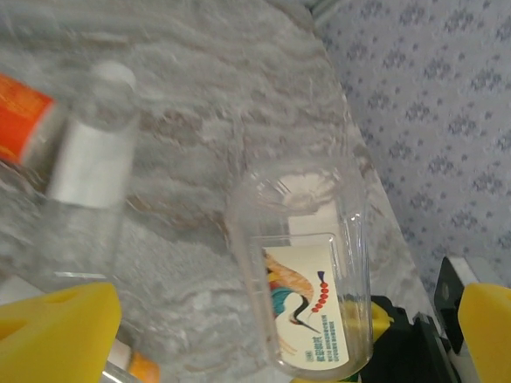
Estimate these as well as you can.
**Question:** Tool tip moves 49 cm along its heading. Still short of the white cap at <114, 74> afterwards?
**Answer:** no

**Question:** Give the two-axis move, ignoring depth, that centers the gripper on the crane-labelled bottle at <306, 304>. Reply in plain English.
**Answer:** 0.8 cm right and 4.3 cm down in the gripper frame.

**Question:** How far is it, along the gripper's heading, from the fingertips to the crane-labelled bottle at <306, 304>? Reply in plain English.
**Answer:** I'd say 4.1 cm.

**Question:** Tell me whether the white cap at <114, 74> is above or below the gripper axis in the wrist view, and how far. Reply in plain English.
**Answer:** Roughly 1.9 cm up.

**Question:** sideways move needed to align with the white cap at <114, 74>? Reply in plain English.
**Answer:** That's 16.1 cm left.

